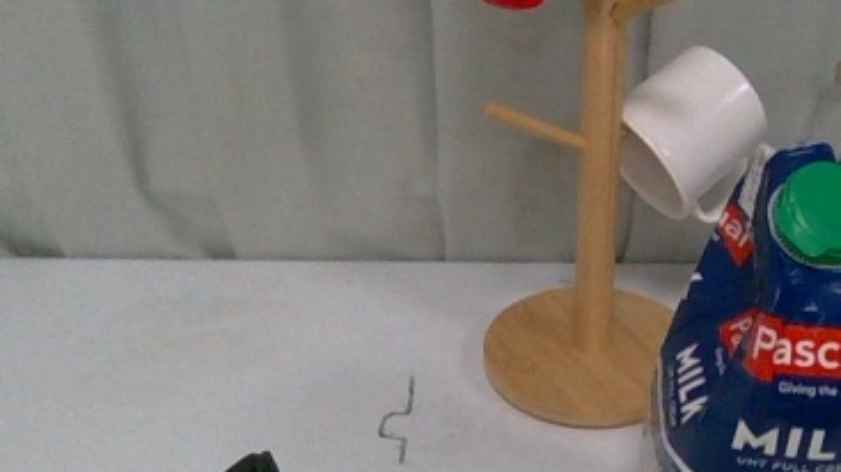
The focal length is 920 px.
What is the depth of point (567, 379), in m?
0.510
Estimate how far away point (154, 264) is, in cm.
63.7
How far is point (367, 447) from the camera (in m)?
0.480
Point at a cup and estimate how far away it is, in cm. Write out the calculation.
Position in the image: (697, 118)
Edges: (648, 199), (730, 61)
Apparent size = sqrt((730 - 648)^2 + (199 - 61)^2) = 161 px
Real size ≈ 8.4 cm
Depth = focal length * real size / apparent size = 920 * 8.4 / 161 = 48.0 cm
